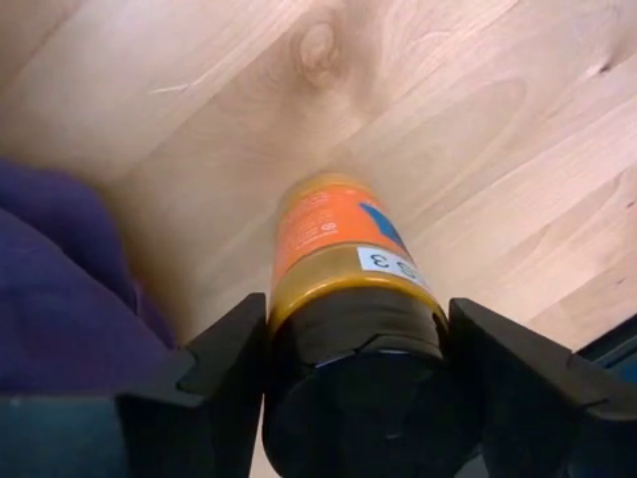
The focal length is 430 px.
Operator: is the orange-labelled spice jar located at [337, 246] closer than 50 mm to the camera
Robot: No
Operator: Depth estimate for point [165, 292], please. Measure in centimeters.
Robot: About 19 cm.
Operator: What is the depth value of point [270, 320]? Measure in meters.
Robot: Somewhere near 0.10 m.
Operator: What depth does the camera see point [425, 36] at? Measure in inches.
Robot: About 6 in from the camera.
